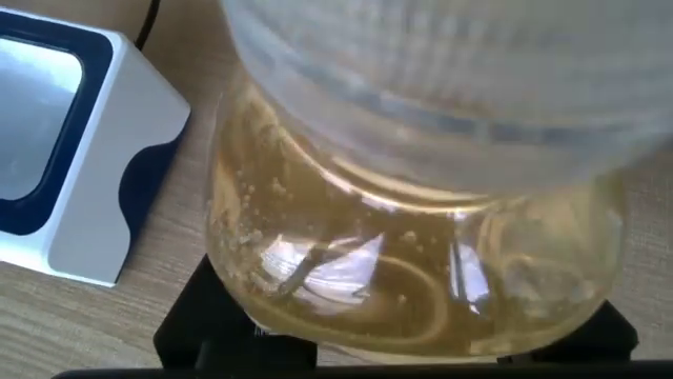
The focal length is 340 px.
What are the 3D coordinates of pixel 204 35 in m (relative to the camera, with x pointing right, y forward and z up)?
(-0.089, 0.231, 0.103)

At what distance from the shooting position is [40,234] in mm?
139

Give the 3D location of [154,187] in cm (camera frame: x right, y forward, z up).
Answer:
(-10.2, 19.1, 0.0)

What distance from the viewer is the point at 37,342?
17.1 centimetres

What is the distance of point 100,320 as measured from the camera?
0.571 ft

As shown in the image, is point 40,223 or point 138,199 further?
point 138,199

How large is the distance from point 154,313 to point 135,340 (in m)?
0.015

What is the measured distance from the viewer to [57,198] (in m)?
0.144

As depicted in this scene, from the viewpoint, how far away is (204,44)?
0.747 feet

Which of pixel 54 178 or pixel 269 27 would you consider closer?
pixel 54 178

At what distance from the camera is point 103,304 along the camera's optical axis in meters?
0.177

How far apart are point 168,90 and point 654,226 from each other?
264mm

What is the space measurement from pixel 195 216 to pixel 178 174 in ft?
0.094

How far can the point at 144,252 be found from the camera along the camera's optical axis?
185mm

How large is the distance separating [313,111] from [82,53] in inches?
4.44

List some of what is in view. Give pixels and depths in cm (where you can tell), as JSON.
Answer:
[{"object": "scanner", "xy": [63, 180], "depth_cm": 14.6}, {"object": "bottle", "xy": [422, 262]}]

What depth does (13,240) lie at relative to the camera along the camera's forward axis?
13.9 cm

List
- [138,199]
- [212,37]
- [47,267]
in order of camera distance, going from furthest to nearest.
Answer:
[212,37] → [138,199] → [47,267]
